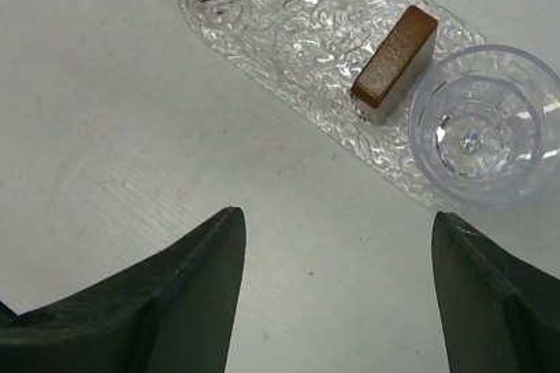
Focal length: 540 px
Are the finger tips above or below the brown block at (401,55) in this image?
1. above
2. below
2
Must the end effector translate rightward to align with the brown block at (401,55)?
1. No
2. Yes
2
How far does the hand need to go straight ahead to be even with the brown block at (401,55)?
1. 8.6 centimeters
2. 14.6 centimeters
2
